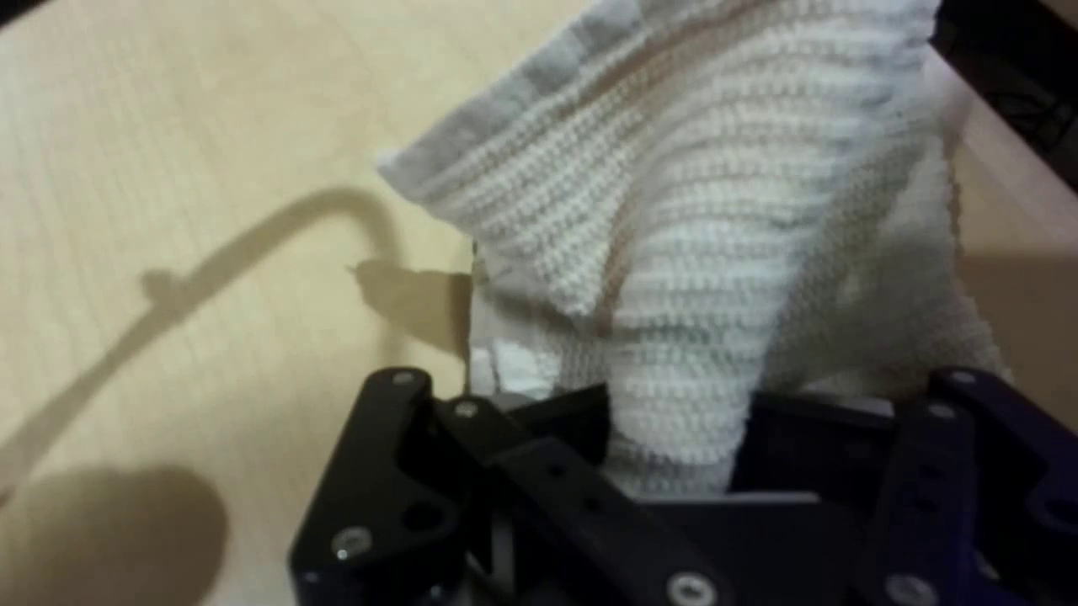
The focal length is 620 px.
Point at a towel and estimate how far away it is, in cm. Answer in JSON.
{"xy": [691, 178], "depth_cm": 12.0}
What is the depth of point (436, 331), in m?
0.163
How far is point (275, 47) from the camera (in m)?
0.198
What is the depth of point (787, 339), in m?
0.137
